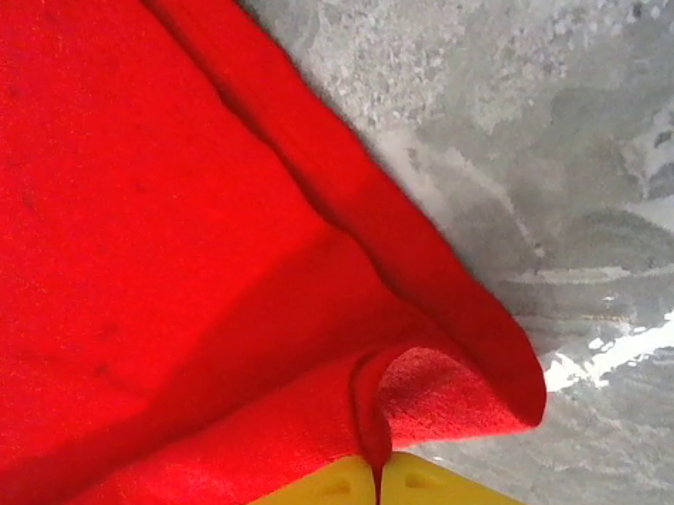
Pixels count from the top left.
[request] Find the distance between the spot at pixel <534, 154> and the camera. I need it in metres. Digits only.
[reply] 0.111
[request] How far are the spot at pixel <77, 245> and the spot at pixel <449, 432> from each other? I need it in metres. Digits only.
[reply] 0.135
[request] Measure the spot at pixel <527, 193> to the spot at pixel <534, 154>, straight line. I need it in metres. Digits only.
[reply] 0.008
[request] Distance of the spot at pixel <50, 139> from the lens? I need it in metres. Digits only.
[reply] 0.175
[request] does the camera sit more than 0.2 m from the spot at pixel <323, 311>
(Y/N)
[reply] N
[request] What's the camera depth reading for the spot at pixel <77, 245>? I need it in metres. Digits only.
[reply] 0.190
